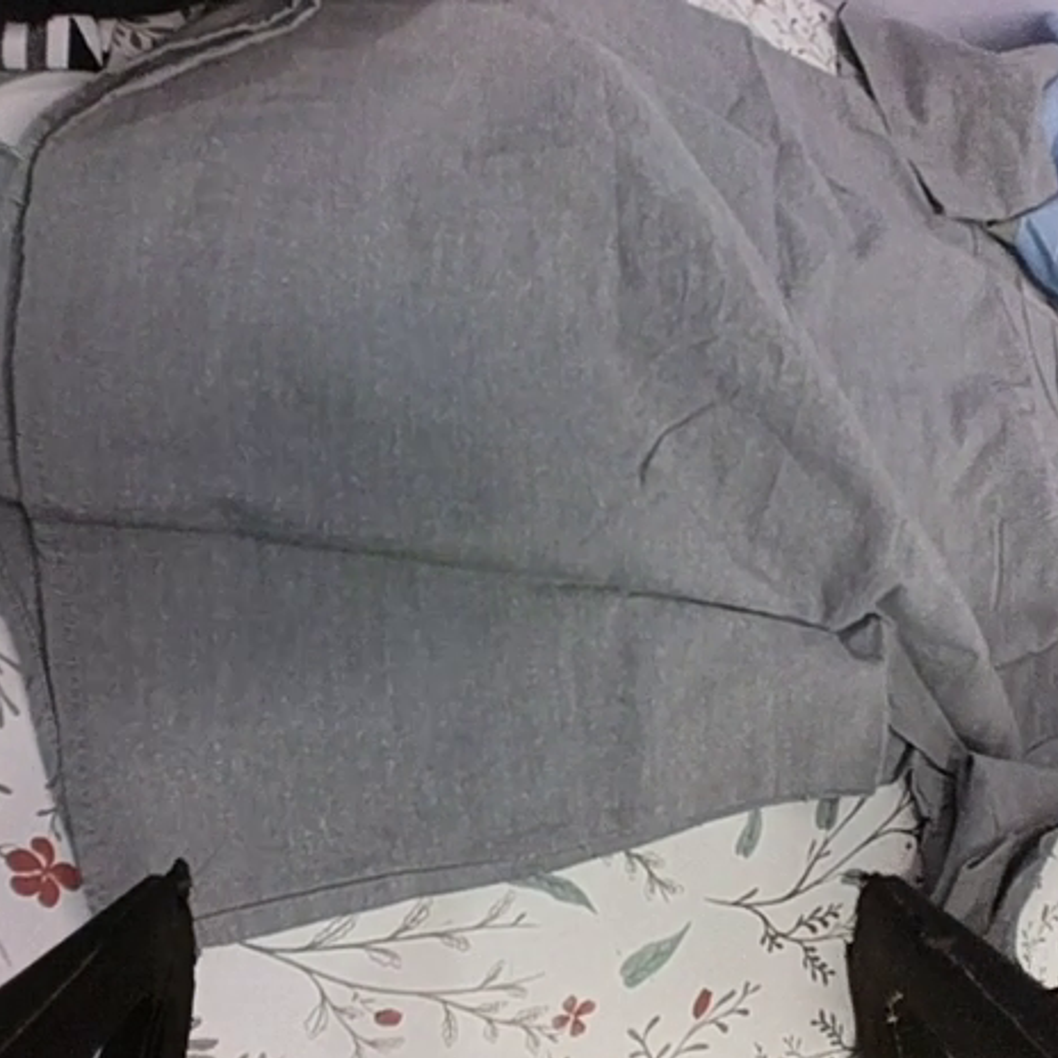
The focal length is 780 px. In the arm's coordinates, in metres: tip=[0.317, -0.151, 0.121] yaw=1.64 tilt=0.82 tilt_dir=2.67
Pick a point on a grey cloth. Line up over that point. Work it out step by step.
Grey cloth: pixel (509, 445)
Spot straight below the gripper: (314, 819)
Gap right in the picture ~ 0.057 m
Gap up in the picture ~ 0.112 m
Picture right, in the arm's axes = (cos(yaw), sin(yaw)) = (cos(1.64), sin(1.64)) = (-0.069, 0.998)
Picture up, in the arm's axes = (-sin(yaw), cos(yaw)) = (-0.998, -0.069)
Move = gap right * picture right + gap up * picture up = 0.057 * (-0.069, 0.998) + 0.112 * (-0.998, -0.069) = (-0.116, 0.049) m
Goal = tip + move = (0.317, -0.151) + (-0.116, 0.049) = (0.201, -0.102) m
Distance to move = sqrt((-0.116)**2 + 0.049**2) = 0.126 m
Lined up before moving (within 0.02 m)? 0.126 >= 0.02, so no
